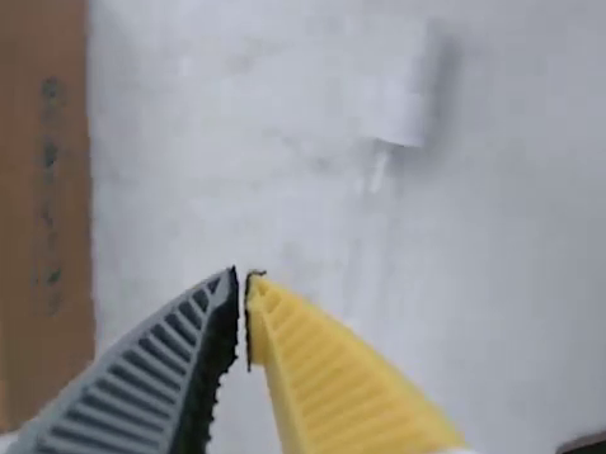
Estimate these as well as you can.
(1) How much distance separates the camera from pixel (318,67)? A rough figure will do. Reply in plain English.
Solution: The distance between the lens and pixel (318,67) is 20 cm.
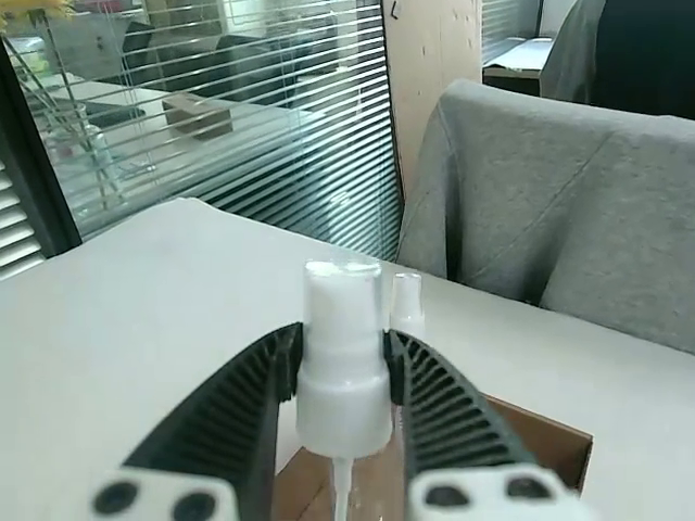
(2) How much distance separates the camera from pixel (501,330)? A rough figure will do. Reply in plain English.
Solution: The distance between the lens and pixel (501,330) is 46 cm.
